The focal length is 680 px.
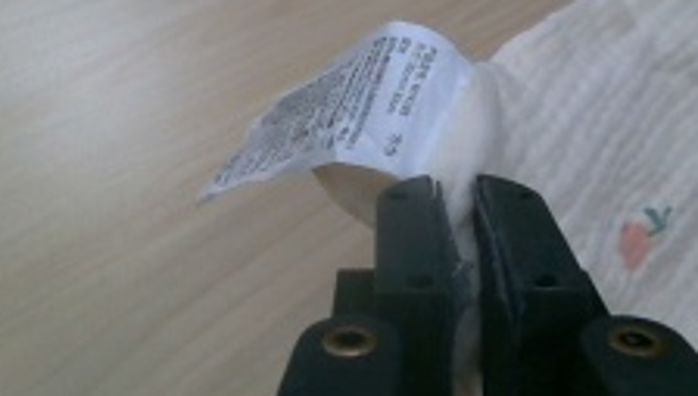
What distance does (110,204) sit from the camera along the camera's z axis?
0.865 feet

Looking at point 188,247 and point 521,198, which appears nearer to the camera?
point 521,198

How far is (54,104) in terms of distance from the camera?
0.30 meters

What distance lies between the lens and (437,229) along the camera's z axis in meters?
0.09

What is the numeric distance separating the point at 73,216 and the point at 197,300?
62 millimetres

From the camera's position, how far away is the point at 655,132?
183 mm

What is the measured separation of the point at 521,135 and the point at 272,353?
0.394 ft

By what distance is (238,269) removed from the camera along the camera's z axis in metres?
0.25

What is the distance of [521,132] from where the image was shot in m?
0.15

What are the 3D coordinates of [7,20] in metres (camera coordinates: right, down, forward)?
(-0.164, -0.086, 0.334)

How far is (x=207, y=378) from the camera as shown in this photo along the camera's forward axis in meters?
0.22

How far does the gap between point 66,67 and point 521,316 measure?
291 mm

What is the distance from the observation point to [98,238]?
25.2cm

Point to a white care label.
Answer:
(344, 110)

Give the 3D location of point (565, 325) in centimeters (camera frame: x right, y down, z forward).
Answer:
(2.4, 1.4, 7.4)

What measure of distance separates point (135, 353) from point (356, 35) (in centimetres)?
19.7

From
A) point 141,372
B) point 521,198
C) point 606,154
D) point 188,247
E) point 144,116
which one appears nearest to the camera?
point 521,198

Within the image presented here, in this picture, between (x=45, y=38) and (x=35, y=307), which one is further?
(x=45, y=38)
